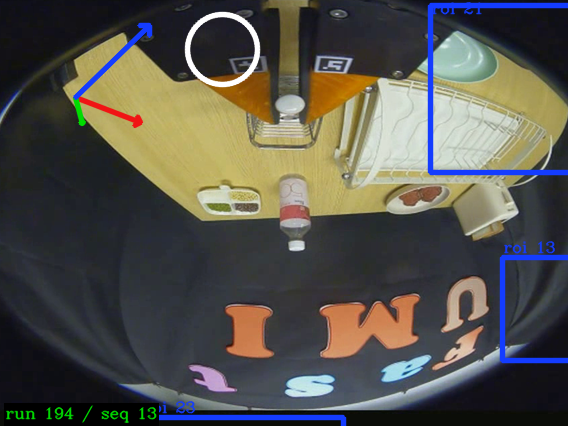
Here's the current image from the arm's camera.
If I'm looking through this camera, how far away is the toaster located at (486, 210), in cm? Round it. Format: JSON {"value_cm": 38}
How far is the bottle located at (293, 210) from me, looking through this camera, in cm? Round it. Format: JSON {"value_cm": 39}
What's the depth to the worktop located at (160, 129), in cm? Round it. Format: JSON {"value_cm": 29}
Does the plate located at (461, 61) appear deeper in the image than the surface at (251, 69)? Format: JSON {"value": true}
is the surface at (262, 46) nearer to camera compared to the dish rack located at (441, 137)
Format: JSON {"value": true}
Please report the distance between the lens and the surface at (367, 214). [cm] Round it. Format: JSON {"value_cm": 64}
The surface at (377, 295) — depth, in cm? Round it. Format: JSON {"value_cm": 56}
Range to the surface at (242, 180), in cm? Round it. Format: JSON {"value_cm": 43}
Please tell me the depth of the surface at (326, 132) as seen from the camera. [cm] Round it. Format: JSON {"value_cm": 30}
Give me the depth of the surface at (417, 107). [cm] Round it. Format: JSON {"value_cm": 23}
